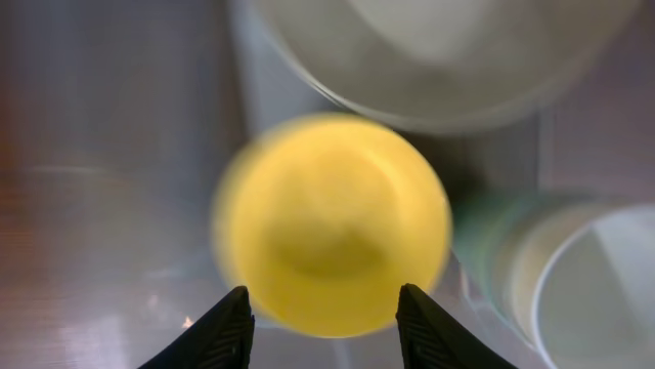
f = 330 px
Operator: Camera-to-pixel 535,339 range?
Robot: 13 cm
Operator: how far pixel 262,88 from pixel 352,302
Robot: 16 cm
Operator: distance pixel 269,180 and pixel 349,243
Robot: 7 cm
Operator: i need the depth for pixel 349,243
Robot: 23 cm
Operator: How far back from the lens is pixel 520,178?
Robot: 25 cm
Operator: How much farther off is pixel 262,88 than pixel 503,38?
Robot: 4 cm
